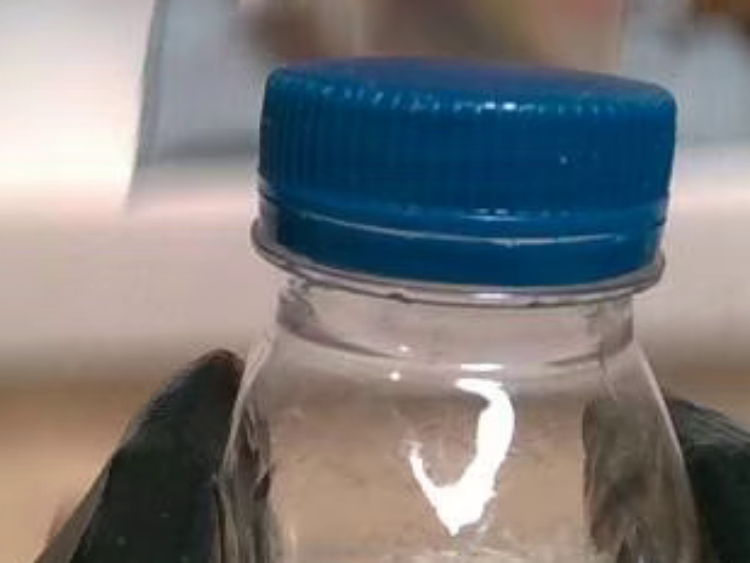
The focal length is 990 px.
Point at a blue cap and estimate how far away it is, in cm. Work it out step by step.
Pixel: (406, 171)
Opposite edges: (261, 161), (666, 187)
Size in pixels = sqrt((666 - 261)^2 + (187 - 161)^2) = 406 px
True size ≈ 2.9 cm
Distance = focal length * true size / size in pixels = 990 * 2.9 / 406 = 7.1 cm
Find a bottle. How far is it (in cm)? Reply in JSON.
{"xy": [481, 445], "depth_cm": 8.0}
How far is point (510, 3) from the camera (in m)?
0.168
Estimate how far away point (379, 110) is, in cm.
6.7
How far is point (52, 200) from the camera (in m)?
0.191
